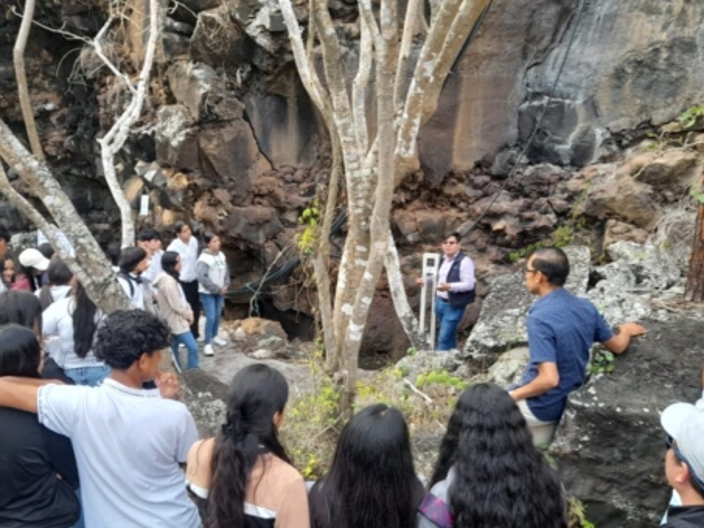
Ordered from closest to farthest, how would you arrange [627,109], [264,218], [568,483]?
[568,483] < [627,109] < [264,218]

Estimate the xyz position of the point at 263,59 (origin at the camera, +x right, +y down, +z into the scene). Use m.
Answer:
(-1.64, -3.72, 10.87)

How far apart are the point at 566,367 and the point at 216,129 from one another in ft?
30.1

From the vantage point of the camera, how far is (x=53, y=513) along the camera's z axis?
2.34 m

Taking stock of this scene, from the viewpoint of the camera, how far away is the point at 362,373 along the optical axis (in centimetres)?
851

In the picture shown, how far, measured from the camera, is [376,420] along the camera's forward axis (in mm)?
1963

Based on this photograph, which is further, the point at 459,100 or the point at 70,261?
the point at 459,100

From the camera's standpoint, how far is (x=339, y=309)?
4.43m

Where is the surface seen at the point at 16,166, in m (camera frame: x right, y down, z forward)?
(-2.32, -0.67, 3.95)

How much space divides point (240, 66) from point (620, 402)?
964 cm

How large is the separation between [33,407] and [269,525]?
112 centimetres

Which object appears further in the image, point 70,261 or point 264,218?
point 264,218

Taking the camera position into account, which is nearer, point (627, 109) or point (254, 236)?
point (627, 109)

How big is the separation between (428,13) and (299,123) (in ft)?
9.90

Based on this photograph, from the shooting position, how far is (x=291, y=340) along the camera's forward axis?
1202 cm

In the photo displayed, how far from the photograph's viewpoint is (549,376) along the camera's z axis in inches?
129

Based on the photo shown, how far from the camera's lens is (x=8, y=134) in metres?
3.96

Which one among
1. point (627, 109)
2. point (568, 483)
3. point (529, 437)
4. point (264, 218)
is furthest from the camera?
point (264, 218)

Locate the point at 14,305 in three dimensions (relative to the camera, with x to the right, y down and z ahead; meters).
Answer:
(-1.77, 0.22, 2.96)

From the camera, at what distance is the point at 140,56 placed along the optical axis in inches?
471

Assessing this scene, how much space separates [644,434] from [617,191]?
6189 millimetres

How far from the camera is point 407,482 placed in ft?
6.55

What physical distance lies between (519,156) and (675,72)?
7.95 feet
